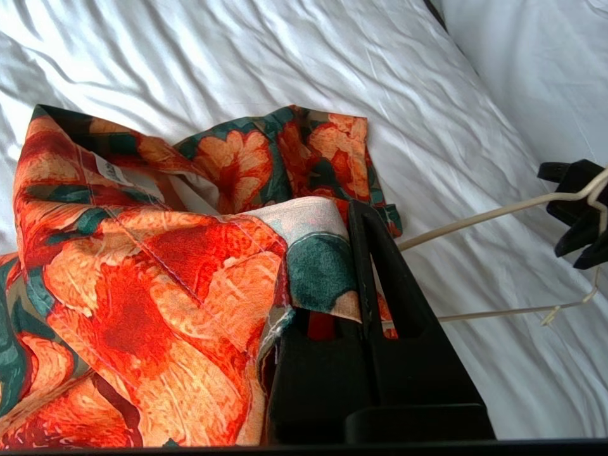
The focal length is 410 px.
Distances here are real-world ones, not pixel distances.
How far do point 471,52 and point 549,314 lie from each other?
761 millimetres

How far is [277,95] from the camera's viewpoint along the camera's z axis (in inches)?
18.36

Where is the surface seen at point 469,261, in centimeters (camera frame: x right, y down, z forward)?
(19.3, 3.9, 47.7)

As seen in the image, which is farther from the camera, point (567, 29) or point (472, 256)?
point (567, 29)

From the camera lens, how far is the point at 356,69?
521 mm

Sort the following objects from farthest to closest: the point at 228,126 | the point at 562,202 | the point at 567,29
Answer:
the point at 567,29, the point at 228,126, the point at 562,202

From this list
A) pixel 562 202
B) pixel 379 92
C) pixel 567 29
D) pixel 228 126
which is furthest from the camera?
pixel 567 29

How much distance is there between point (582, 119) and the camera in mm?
853

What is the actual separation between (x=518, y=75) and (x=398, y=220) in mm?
673

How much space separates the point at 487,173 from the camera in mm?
535

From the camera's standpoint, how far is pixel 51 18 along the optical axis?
0.414m

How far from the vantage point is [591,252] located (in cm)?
30.2

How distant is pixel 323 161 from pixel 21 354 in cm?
31.3

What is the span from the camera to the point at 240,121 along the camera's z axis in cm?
42.0

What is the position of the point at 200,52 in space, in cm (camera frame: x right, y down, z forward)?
(-11.4, -19.4, 45.9)

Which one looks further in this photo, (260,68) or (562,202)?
(260,68)

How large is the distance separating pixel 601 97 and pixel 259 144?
2.687 feet

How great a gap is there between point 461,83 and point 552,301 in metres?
0.315

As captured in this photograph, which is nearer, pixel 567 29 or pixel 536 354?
pixel 536 354

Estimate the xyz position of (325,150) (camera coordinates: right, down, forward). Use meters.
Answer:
(0.023, -0.084, 0.452)

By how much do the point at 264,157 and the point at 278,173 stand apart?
0.021 m

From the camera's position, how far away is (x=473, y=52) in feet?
3.291

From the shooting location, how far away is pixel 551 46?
87.0 cm
